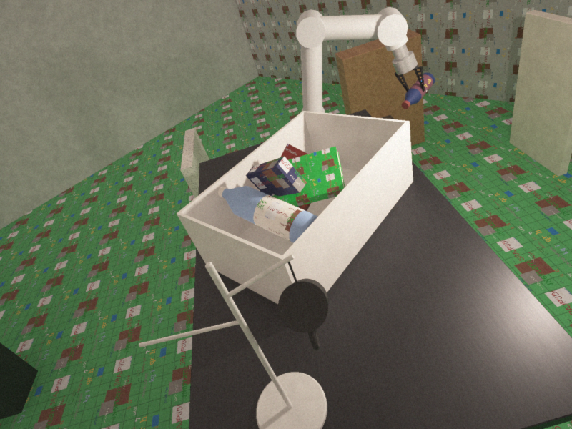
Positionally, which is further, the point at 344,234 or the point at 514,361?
the point at 344,234

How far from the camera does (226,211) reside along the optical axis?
3.828 ft

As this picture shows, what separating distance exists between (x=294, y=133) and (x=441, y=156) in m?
1.76

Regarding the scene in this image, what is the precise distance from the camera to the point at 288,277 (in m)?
0.83

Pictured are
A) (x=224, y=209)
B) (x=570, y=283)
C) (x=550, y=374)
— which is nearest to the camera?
(x=550, y=374)

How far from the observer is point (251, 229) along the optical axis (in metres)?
1.25

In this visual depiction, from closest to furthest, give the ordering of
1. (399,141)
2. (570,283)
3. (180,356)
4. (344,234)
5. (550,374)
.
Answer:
(550,374) < (344,234) < (399,141) < (570,283) < (180,356)

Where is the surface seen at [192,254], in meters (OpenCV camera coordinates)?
(-0.647, 0.275, 2.586)

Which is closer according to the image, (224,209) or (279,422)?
(279,422)

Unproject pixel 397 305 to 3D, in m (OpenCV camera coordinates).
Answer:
(0.265, 0.218, 0.890)

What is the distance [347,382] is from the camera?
0.78 meters

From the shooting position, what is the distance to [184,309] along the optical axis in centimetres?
221.5

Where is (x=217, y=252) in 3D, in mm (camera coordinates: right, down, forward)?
(-191, 104, 1030)

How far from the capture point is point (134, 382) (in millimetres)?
1919

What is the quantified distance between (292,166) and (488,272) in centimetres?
54.3

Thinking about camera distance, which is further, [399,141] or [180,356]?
[180,356]

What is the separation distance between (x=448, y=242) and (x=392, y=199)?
218 mm

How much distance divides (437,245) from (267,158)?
596 millimetres

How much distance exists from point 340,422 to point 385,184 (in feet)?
2.07

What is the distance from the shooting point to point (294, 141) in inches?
52.34

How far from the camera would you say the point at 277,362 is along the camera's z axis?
0.86 metres

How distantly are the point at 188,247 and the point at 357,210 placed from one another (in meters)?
1.91

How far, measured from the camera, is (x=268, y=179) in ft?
3.31
